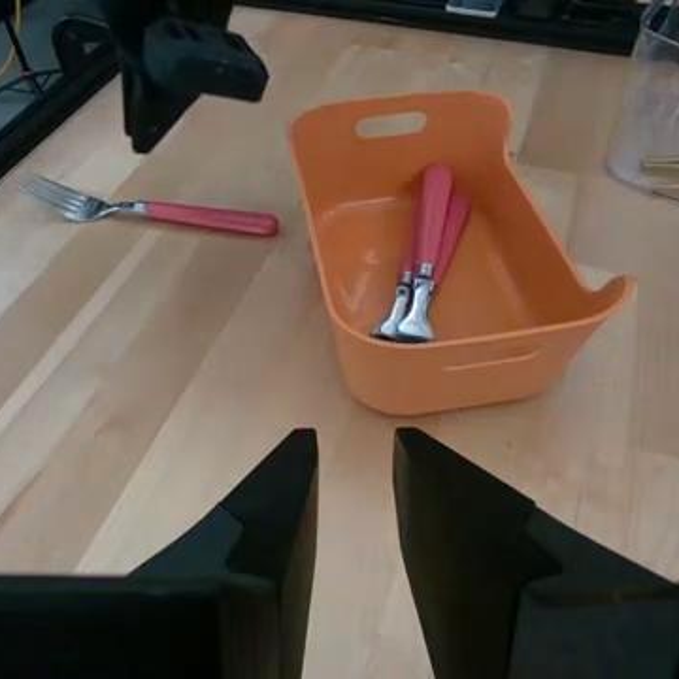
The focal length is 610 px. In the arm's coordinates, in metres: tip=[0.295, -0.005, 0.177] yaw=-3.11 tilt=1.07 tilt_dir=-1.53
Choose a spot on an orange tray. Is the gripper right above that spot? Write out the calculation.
Orange tray: pixel (351, 227)
Spot straight below the gripper: below the picture
Offset right in the picture ≈ 0.026 m
Offset up in the picture ≈ 0.283 m
Picture right, in the arm's axes = (cos(yaw), sin(yaw)) = (cos(-3.11), sin(-3.11)) = (-1.000, -0.032)
Picture up, in the arm's axes = (-sin(yaw), cos(yaw)) = (0.032, -1.000)
Move = offset right * picture right + offset up * picture up = 0.026 * (-1.000, -0.032) + 0.283 * (0.032, -1.000) = (-0.017, -0.284) m
New position = tip + move = (0.295, -0.005) + (-0.017, -0.284) = (0.278, -0.289) m
Distance to move = sqrt((-0.017)^2 + (-0.284)^2) = 0.285 m
Lined up (within 0.02 m)? 0.285 >= 0.02, so no
